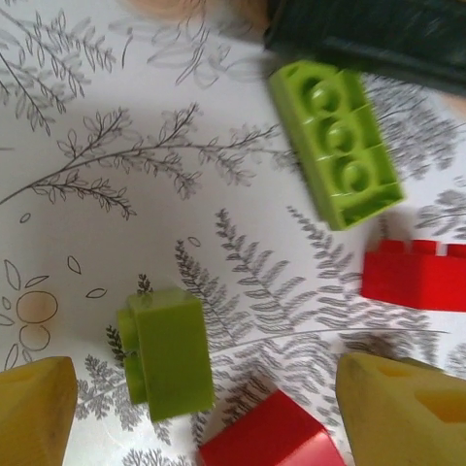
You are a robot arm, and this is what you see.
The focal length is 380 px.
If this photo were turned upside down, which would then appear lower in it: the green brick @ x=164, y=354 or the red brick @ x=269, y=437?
The green brick.
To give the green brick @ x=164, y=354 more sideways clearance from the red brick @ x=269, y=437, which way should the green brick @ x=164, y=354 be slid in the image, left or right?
Left.
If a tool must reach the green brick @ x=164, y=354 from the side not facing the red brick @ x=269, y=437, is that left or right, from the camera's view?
Left.
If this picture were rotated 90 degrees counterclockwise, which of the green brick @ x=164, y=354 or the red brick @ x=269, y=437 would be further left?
The green brick.
